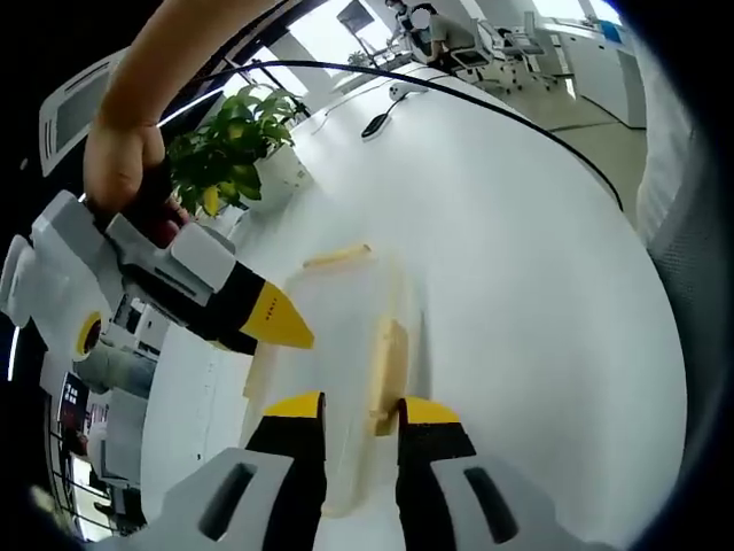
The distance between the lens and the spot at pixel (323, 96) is 4189mm.
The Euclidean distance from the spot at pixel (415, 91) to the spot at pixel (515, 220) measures 625mm.
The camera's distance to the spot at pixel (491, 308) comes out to 172mm.
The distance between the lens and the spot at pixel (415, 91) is 544mm.
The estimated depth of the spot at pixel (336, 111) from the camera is 981mm.
